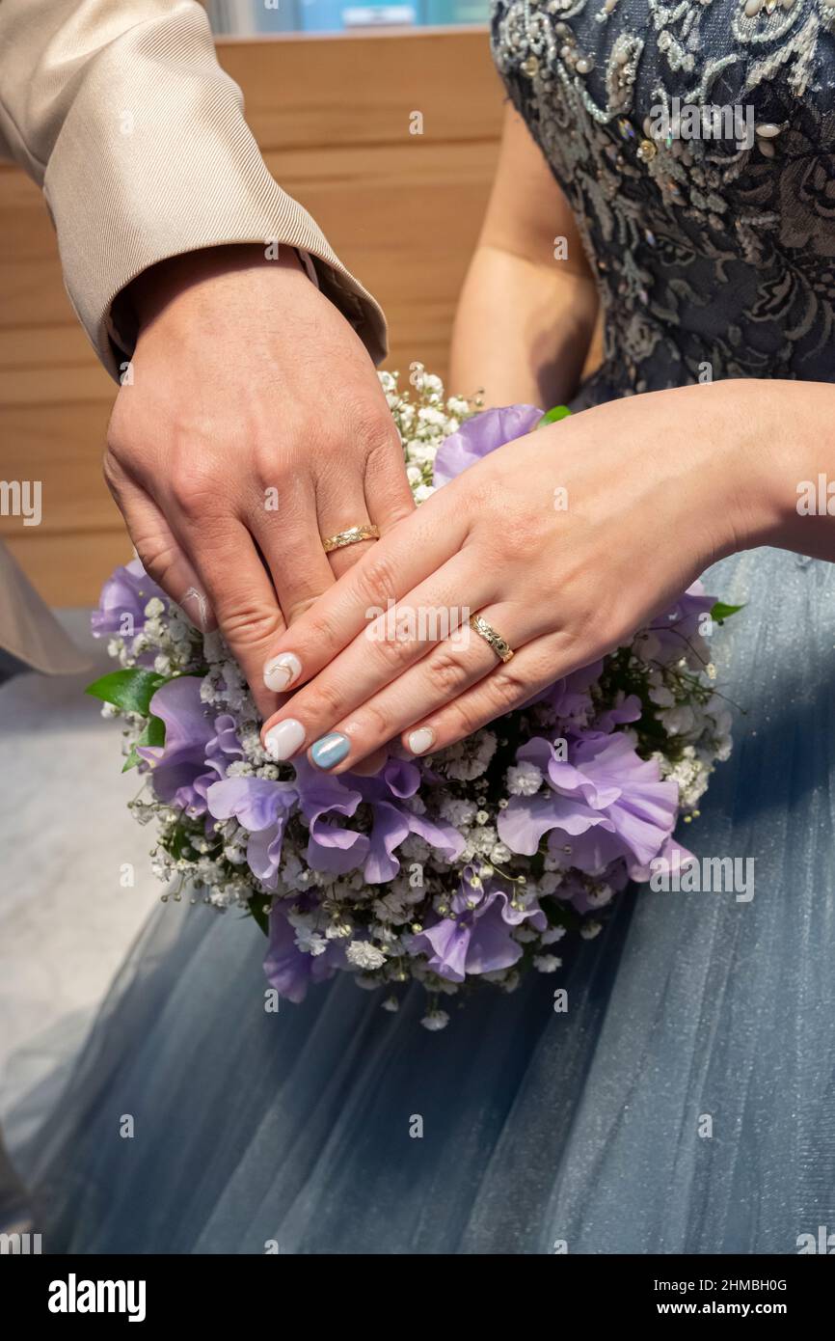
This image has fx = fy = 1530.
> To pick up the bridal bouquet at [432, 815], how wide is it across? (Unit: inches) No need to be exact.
approx. 8 inches
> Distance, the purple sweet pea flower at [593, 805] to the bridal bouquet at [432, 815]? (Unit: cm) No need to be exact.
approx. 6 centimeters
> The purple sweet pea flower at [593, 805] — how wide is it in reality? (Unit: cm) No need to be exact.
approx. 6 centimeters
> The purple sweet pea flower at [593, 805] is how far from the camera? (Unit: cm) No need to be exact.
approx. 53 centimeters
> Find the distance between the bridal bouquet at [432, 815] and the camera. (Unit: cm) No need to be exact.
approx. 55 centimeters
